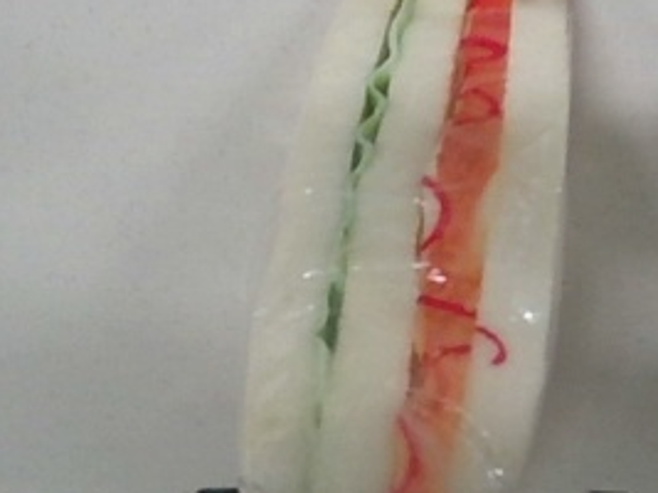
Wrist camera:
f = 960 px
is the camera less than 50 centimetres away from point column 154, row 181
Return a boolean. True
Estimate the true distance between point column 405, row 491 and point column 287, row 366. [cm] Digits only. 2.6
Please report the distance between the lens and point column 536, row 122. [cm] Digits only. 15.6
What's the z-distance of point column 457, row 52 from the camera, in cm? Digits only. 17.1
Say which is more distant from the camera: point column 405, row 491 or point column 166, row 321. point column 166, row 321
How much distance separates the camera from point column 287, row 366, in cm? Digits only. 14.6
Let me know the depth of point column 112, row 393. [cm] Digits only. 25.2
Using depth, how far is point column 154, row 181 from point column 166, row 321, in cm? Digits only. 3.5
